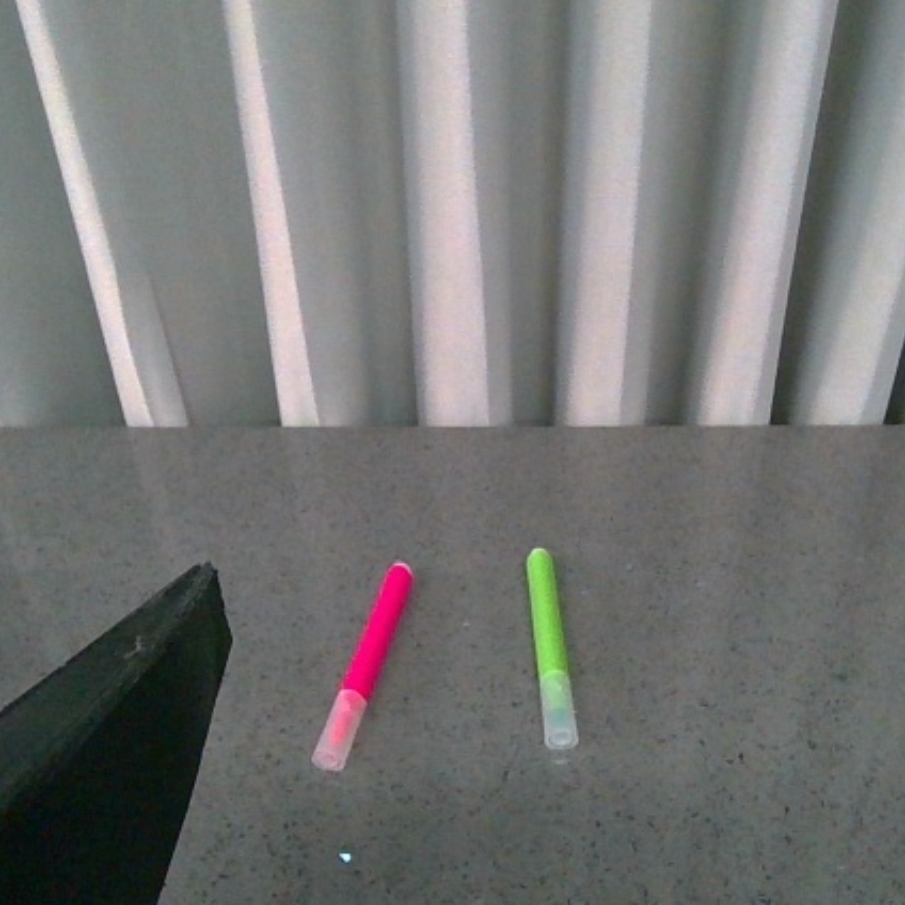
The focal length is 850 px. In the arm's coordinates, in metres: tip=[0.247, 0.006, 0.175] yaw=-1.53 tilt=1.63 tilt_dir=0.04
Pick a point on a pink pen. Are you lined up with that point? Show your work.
Pink pen: pixel (366, 662)
Going straight down, the gripper lands: below the picture
Offset right in the picture ≈ -0.080 m
Offset up in the picture ≈ 0.248 m
Picture right, in the arm's axes = (cos(yaw), sin(yaw)) = (cos(-1.53), sin(-1.53)) = (0.041, -0.999)
Picture up, in the arm's axes = (-sin(yaw), cos(yaw)) = (0.999, 0.041)
Move = offset right × picture right + offset up × picture up = -0.080 × (0.041, -0.999) + 0.248 × (0.999, 0.041) = (0.244, 0.090) m
Target = tip + move = (0.247, 0.006) + (0.244, 0.090) = (0.491, 0.096) m
Length of the move = √(0.244² + 0.090²) = 0.260 m
Lined up (within 0.02 m)? 0.260 ≥ 0.02, so no
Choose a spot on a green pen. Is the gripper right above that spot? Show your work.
Green pen: pixel (547, 643)
Going straight down, the gripper lands: below the picture
Offset right in the picture ≈ 0.014 m
Offset up in the picture ≈ 0.264 m
Picture right, in the arm's axes = (cos(yaw), sin(yaw)) = (cos(-1.53), sin(-1.53)) = (0.041, -0.999)
Picture up, in the arm's axes = (-sin(yaw), cos(yaw)) = (0.999, 0.041)
Move = offset right × picture right + offset up × picture up = 0.014 × (0.041, -0.999) + 0.264 × (0.999, 0.041) = (0.264, -0.003) m
Target = tip + move = (0.247, 0.006) + (0.264, -0.003) = (0.511, 0.003) m
Length of the move = √(0.264² + (-0.003)²) = 0.264 m
Lined up (within 0.02 m)? 0.264 ≥ 0.02, so no
